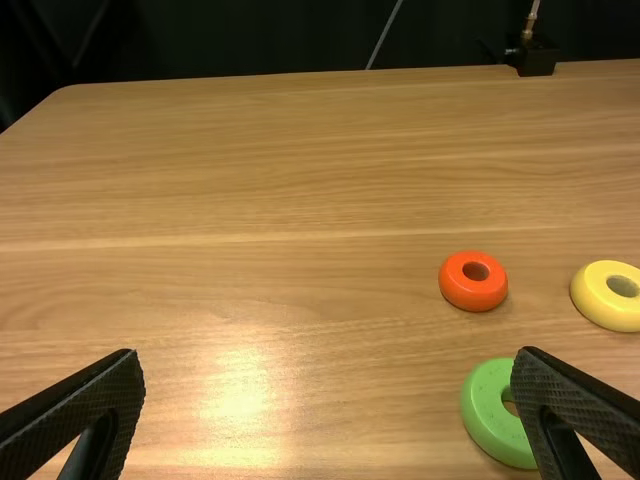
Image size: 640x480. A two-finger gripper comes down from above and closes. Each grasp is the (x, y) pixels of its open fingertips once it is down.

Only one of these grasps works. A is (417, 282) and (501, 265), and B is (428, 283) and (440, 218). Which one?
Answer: A

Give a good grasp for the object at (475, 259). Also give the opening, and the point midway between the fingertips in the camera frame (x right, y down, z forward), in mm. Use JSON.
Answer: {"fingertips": [[422, 273], [521, 305]], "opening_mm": 65, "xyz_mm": [98, 34, 260]}

